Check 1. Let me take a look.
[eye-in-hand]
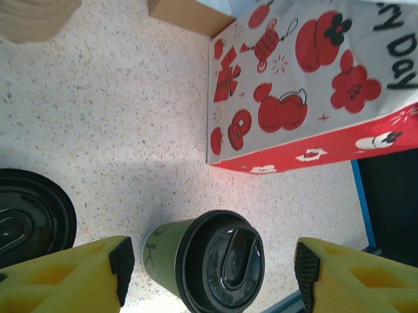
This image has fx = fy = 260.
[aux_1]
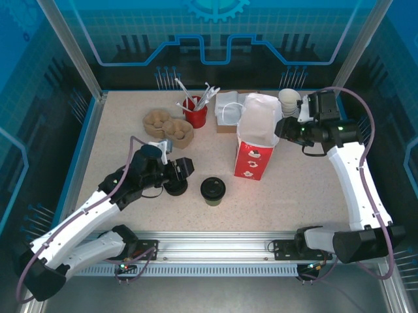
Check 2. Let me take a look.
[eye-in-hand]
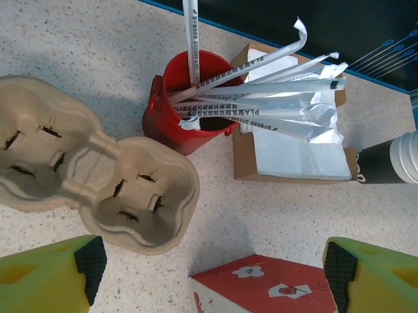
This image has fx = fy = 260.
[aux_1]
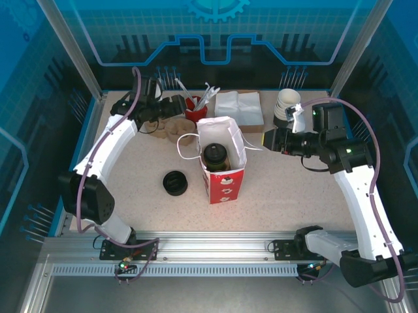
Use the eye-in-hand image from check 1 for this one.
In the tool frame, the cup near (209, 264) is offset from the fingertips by 2 mm to the left, 87 mm down and 66 mm forward.
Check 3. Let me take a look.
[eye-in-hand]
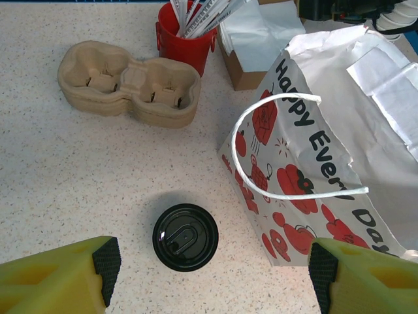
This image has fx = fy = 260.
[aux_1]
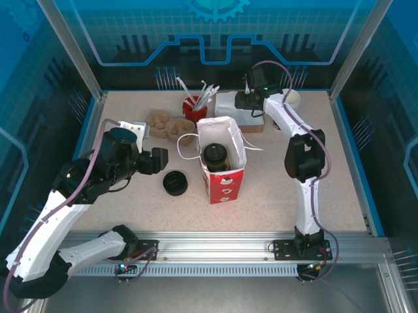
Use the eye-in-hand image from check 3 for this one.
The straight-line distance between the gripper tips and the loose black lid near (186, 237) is 279 mm.
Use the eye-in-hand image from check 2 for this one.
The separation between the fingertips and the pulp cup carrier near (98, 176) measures 170 mm.
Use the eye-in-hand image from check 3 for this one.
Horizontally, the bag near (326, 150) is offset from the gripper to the right.
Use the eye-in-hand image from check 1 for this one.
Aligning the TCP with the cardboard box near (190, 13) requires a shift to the left.
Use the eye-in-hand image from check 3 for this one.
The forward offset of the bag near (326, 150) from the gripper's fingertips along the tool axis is 124 mm.
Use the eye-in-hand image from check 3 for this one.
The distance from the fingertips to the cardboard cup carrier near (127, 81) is 355 mm.
